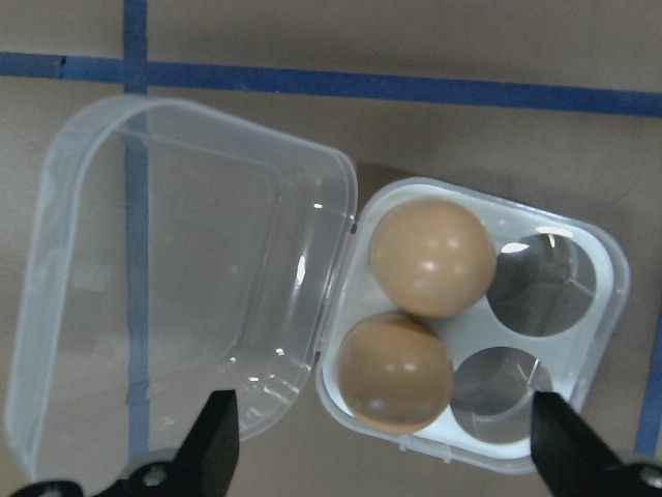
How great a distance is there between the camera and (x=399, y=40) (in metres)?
0.198

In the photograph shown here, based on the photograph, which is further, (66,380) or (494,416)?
(66,380)

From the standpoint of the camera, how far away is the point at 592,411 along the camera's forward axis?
0.723ft

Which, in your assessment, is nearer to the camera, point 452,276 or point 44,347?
point 452,276

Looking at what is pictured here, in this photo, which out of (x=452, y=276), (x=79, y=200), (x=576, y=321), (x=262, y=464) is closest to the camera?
(x=452, y=276)

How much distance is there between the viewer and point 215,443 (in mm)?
121

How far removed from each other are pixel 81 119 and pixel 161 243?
0.062m

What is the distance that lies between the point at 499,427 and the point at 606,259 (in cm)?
7.7

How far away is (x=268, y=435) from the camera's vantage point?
0.754ft

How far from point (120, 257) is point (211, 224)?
44mm

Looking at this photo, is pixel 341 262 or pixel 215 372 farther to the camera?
pixel 215 372

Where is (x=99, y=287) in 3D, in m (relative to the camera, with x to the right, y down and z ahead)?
(-0.107, 0.017, 0.217)

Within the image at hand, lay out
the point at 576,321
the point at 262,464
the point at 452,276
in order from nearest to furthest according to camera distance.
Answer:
the point at 452,276 → the point at 576,321 → the point at 262,464

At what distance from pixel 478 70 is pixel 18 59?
7.72 inches

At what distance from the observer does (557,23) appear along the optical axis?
19.4 cm

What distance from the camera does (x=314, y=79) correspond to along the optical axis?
202mm

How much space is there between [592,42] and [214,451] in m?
0.205

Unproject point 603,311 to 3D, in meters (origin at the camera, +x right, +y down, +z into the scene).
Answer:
(0.100, 0.023, 0.178)

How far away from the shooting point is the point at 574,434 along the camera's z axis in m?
0.115

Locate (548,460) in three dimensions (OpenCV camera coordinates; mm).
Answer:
(57, 56, 127)

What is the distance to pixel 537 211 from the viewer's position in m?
0.190

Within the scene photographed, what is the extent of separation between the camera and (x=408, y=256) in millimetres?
153

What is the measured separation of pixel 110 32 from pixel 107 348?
5.50 inches
